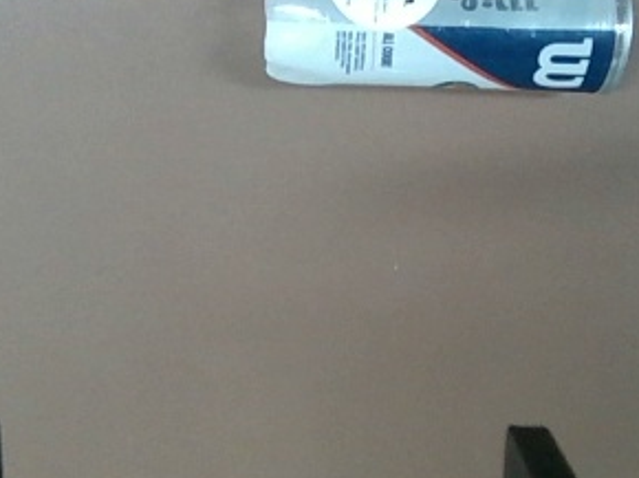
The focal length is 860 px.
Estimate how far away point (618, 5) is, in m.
0.500
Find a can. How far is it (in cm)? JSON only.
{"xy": [349, 23], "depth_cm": 49.7}
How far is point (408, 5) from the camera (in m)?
0.497
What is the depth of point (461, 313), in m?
0.614
